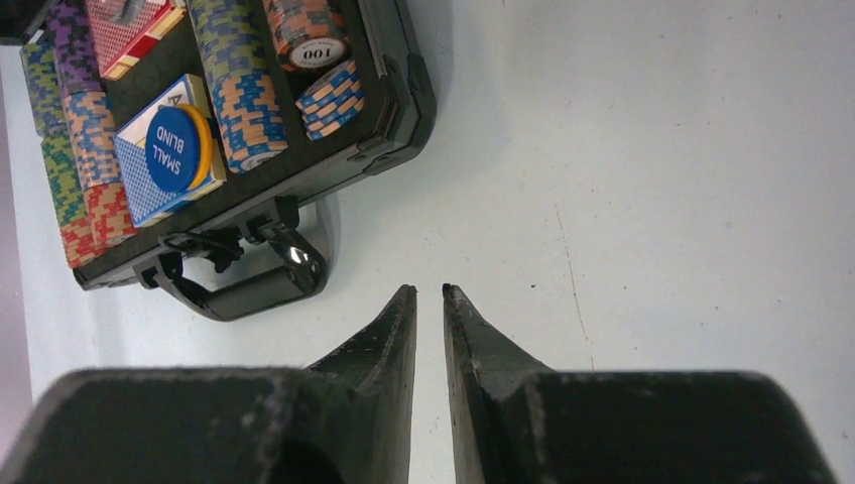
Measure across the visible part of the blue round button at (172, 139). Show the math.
Real size: about 4.9 cm
Endpoints: (172, 107), (172, 192)
Apparent size = 192 - 107 = 85 px
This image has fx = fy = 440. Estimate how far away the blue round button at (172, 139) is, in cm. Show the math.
Depth = focal length * real size / apparent size = 440 * 4.9 / 85 = 25.4 cm
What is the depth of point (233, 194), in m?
0.249
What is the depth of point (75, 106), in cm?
30.6
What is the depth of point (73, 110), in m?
0.306
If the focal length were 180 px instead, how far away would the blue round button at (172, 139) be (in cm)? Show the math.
Depth = focal length * real size / apparent size = 180 * 4.9 / 85 = 10.4 cm
